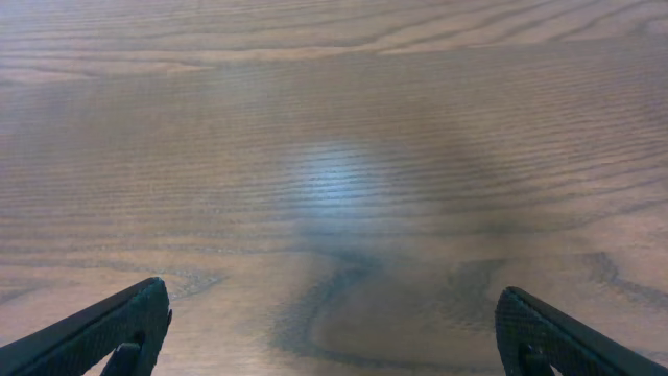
Looking through the camera, the spot at pixel <71, 323> is about 0.067 m away.
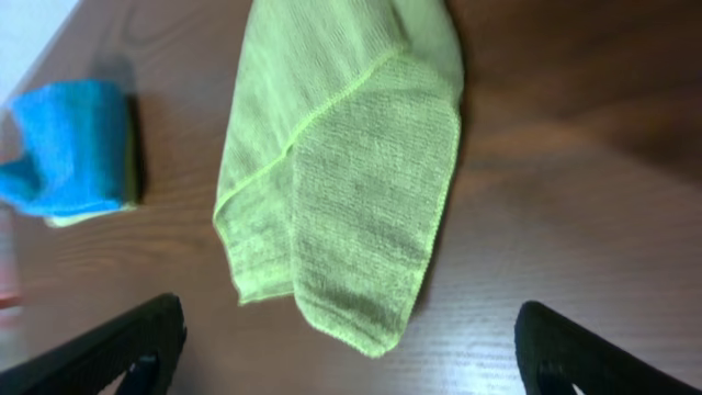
Looking through the camera, the spot at pixel <340, 72> is about 0.201 m away.
